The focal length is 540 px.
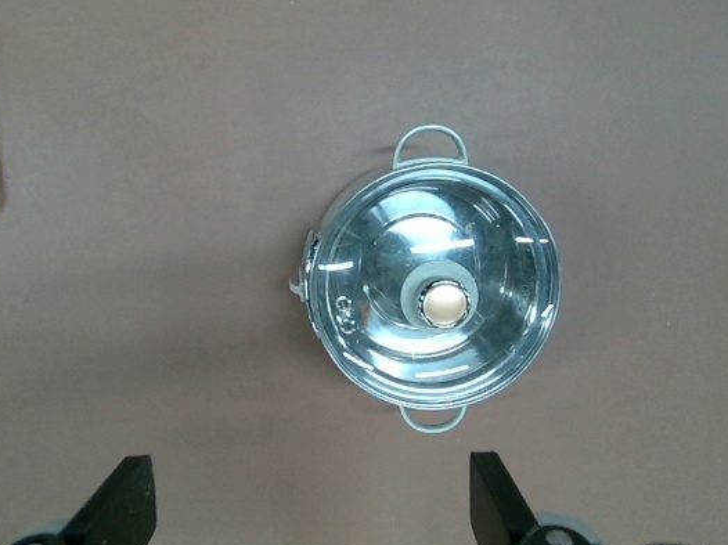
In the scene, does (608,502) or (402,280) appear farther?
(608,502)

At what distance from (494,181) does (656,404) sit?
39.5cm

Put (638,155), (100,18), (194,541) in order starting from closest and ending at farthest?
(100,18), (638,155), (194,541)

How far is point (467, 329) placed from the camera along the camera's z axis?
0.603 metres

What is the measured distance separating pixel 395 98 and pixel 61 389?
1.765 ft

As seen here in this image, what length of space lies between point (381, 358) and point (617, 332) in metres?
0.311

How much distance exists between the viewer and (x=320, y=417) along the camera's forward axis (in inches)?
26.47

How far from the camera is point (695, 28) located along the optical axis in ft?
2.001

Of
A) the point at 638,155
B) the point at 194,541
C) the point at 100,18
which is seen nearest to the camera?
the point at 100,18

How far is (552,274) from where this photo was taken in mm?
532

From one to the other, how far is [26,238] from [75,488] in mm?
325

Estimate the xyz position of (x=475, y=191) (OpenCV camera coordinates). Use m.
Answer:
(0.110, -0.080, 0.532)

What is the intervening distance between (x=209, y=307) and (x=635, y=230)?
520 mm

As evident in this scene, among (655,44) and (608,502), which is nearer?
(655,44)

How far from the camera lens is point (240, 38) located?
59.2 cm

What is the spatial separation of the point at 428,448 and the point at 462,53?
1.576ft

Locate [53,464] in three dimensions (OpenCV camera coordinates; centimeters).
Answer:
(-39.6, 24.5, 66.8)

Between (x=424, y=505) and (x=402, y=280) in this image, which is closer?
(x=402, y=280)

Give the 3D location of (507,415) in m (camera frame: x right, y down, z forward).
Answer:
(0.180, 0.181, 0.681)

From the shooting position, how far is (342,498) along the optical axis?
2.271 feet

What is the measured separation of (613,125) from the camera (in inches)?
24.59

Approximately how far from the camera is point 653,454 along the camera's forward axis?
2.291ft

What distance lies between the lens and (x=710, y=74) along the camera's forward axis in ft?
2.031
